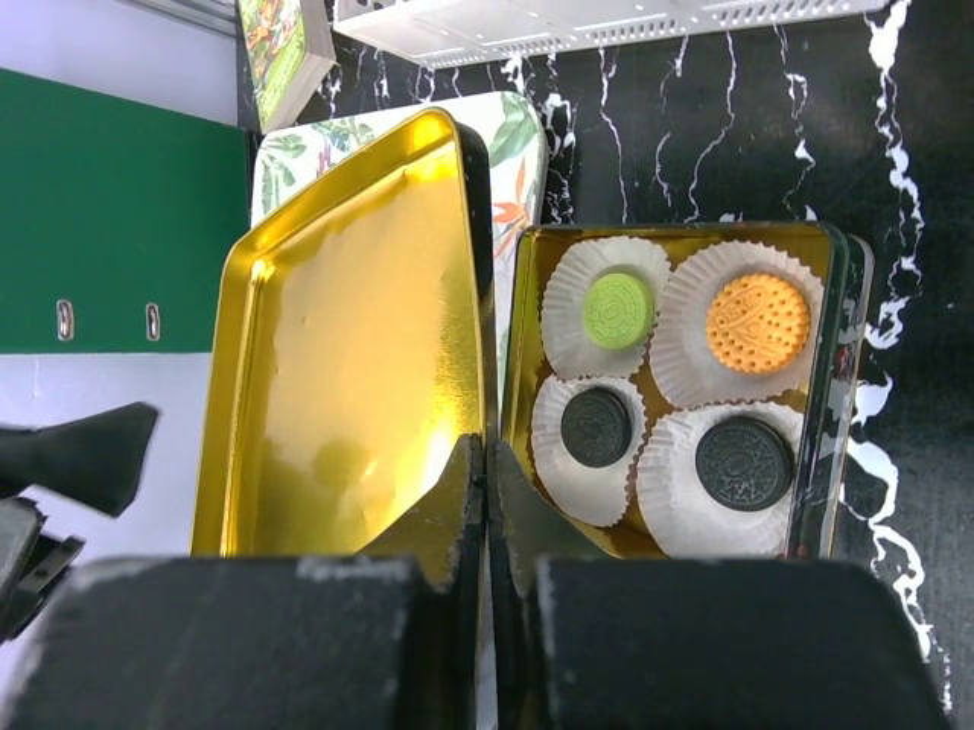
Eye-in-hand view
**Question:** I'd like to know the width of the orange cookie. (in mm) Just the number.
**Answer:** 47

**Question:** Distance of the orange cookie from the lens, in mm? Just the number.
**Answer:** 280

